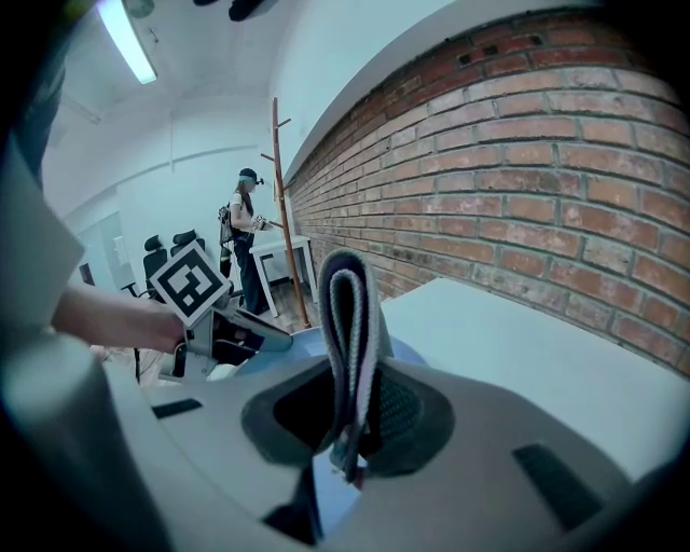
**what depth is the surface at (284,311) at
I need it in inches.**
68.5 in

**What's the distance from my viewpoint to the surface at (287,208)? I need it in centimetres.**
217.0 cm

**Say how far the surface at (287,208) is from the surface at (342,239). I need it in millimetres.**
1615 mm

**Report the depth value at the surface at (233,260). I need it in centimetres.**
194.9 cm

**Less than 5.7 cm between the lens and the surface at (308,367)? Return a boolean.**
False

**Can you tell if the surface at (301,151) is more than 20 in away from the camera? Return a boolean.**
True

